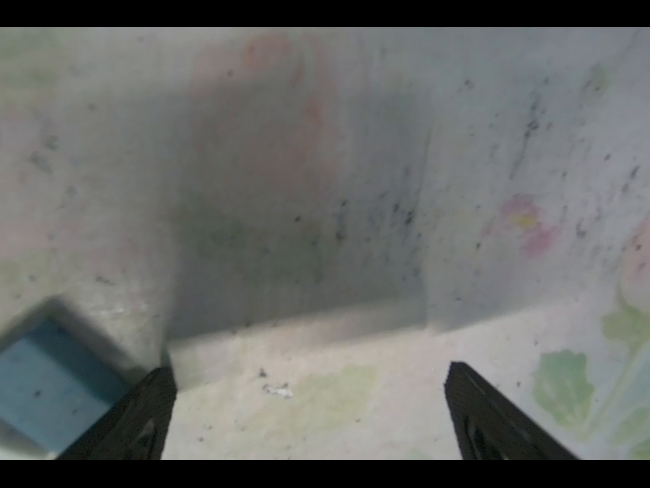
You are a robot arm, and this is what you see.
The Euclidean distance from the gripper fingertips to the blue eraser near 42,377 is 7.5cm.
